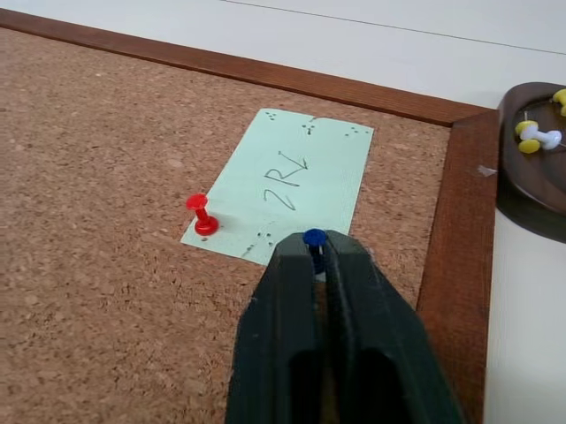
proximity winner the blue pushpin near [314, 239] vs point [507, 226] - the blue pushpin near [314, 239]
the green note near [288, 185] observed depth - 0.125 metres
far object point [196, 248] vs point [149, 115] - point [149, 115]
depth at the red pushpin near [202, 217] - 0.108 metres
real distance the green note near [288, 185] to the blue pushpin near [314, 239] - 0.035 metres
